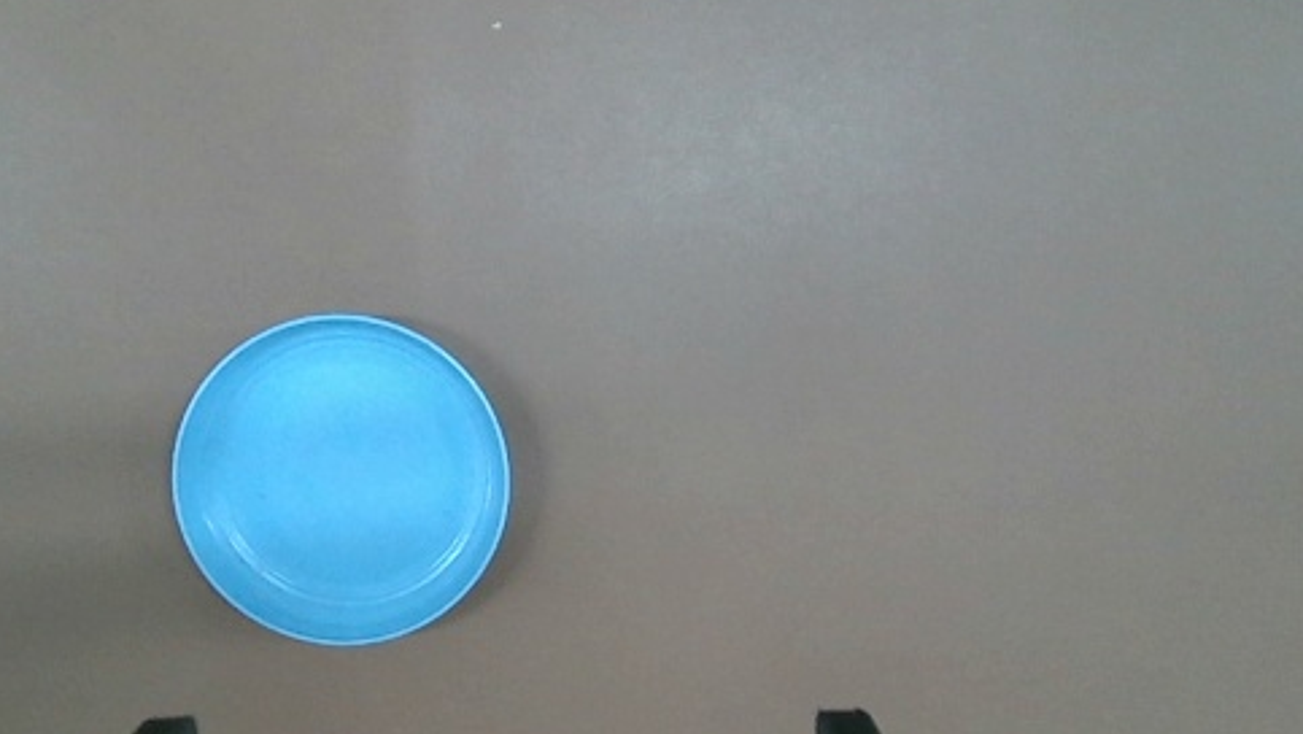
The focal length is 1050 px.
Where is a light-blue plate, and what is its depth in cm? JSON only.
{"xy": [341, 476], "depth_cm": 62.2}
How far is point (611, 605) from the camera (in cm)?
64.2
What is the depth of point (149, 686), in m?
0.64
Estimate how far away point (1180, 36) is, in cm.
62.0
